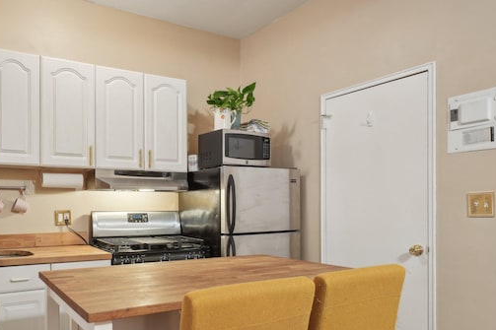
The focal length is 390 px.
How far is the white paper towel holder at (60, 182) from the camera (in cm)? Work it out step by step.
Edge pixels: (41, 180), (84, 182)
True size ~ 32.9 cm
Size in pixels = sqrt((84 - 41)**2 + (182 - 180)**2) = 43 px
Distance = focal length * true size / size in pixels = 390 * 32.9 / 43 = 298.4 cm
